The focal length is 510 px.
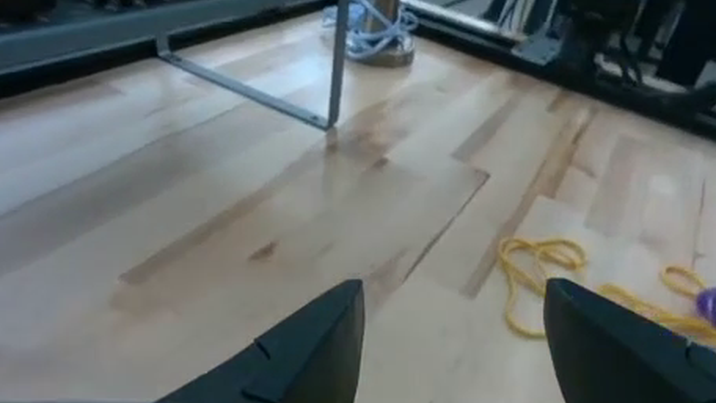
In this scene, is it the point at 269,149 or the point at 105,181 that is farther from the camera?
the point at 269,149

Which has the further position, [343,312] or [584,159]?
[584,159]

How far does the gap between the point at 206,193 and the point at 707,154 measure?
1.773 feet

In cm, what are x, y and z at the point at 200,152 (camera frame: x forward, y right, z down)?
(41.5, -12.3, -3.8)

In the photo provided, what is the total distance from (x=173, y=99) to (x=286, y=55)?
16.7 cm

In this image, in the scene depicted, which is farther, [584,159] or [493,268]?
[584,159]

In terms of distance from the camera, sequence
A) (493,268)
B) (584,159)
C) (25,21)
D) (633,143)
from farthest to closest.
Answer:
(633,143)
(584,159)
(493,268)
(25,21)

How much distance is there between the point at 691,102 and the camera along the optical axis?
23.19 inches

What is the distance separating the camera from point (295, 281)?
313 millimetres

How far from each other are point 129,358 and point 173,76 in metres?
0.34

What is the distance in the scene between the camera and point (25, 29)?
0.22 metres

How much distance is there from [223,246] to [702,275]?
0.35 m

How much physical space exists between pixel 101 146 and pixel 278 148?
131 millimetres

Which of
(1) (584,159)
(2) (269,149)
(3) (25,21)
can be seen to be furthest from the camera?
(1) (584,159)

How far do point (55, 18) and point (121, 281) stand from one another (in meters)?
0.14

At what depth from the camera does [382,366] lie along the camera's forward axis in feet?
0.88

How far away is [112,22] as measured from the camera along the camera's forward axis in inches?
9.83

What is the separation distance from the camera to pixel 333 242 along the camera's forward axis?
13.64 inches

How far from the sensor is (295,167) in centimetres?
41.6

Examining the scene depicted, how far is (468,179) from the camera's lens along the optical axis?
1.421 feet

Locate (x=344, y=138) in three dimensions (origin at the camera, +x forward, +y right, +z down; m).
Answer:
(0.462, -0.011, -0.056)

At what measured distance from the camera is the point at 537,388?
0.27m

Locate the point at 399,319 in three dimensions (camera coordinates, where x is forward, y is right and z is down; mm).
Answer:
(297, 25, 69)
